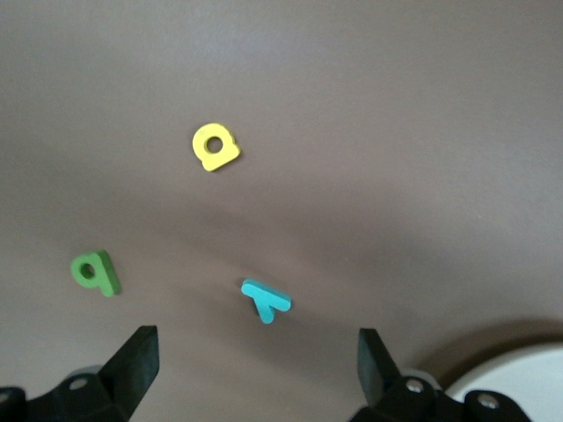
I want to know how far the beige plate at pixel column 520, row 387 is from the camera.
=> 238mm
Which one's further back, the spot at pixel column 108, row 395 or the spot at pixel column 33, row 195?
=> The spot at pixel column 33, row 195
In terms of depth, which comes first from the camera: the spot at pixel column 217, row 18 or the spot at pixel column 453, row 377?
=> The spot at pixel column 217, row 18
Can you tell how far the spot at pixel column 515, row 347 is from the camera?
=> 237mm
